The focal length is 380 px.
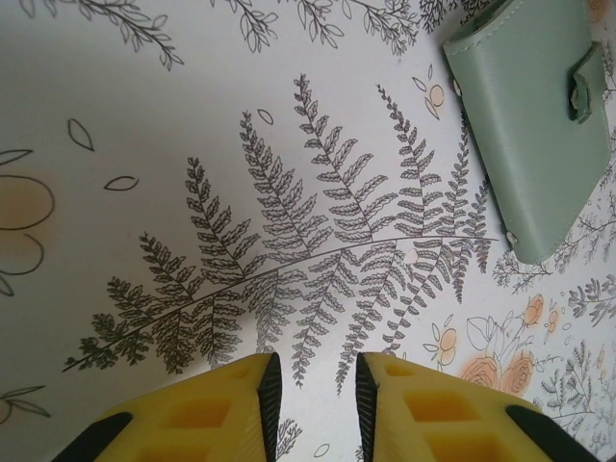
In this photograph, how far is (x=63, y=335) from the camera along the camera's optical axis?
0.081 m

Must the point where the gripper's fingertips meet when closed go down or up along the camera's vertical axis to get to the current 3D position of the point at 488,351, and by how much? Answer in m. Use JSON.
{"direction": "down", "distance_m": 0.024}

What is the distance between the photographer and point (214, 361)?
102mm

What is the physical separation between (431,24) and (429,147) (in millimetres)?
41

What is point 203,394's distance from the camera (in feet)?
0.229

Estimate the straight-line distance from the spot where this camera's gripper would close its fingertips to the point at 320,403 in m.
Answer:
0.040

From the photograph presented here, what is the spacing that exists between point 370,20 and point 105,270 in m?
0.100

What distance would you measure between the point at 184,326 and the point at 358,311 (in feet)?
0.193

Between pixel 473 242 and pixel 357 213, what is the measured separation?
0.067 m

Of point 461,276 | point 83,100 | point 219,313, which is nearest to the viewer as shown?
point 83,100

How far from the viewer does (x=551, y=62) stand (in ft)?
0.467

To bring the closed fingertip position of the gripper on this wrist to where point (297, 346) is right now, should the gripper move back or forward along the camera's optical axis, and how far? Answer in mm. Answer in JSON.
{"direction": "forward", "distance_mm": 23}

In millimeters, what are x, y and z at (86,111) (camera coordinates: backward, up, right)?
(-76, 25, -46)

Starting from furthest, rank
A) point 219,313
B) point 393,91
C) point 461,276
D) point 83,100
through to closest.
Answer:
1. point 461,276
2. point 393,91
3. point 219,313
4. point 83,100

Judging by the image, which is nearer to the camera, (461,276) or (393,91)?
(393,91)

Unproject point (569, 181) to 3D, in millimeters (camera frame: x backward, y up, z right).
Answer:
(-169, 23, 117)

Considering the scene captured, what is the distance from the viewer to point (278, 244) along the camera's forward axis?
0.107m

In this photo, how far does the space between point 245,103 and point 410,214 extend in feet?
0.232

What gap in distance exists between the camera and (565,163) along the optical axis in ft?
0.533

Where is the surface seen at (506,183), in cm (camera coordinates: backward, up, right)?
(-14.7, 1.9, 7.7)

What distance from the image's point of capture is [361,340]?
0.131 meters

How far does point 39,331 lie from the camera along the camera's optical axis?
78mm

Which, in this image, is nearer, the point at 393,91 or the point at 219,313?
the point at 219,313

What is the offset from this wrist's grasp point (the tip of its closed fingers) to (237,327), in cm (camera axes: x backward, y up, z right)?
(-1.0, 0.8, -2.2)

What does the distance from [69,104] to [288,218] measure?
57mm

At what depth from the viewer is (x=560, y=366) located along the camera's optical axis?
23.4 centimetres
